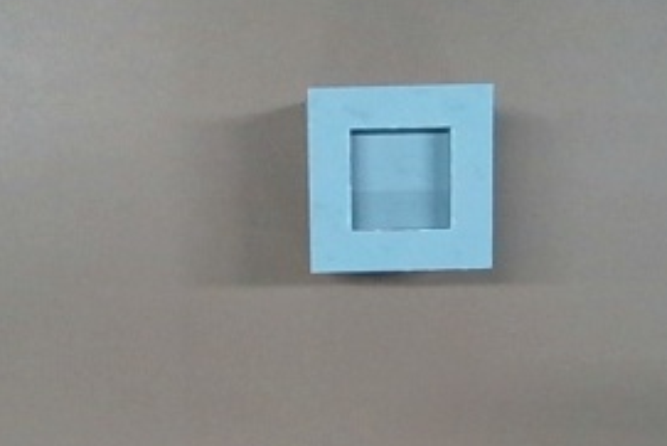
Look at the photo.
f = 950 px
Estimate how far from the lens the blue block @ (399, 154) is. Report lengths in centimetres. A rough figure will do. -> I'd estimate 48 centimetres.
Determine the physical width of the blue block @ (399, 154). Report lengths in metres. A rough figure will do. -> The blue block @ (399, 154): about 0.09 metres.
